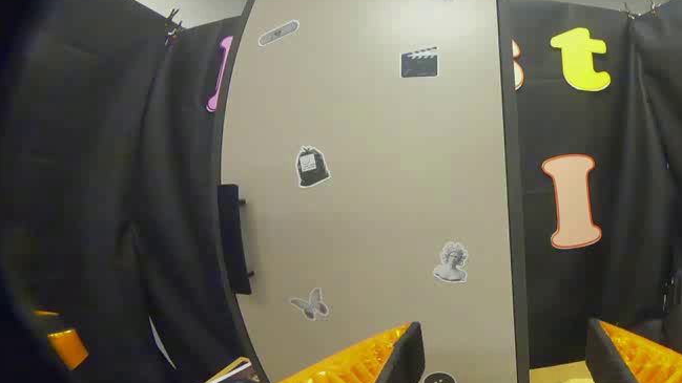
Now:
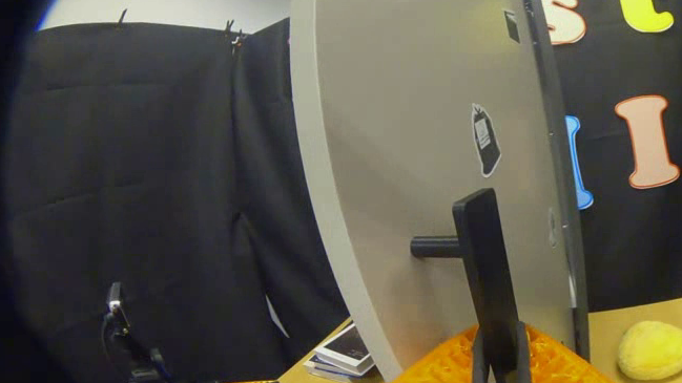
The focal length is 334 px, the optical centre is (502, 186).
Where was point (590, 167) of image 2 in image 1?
hidden
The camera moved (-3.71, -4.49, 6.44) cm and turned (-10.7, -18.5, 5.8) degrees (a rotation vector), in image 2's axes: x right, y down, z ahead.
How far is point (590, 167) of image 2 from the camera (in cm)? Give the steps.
In image 1: hidden, so can't triangulate
Estimated depth ≈ 92.8 cm
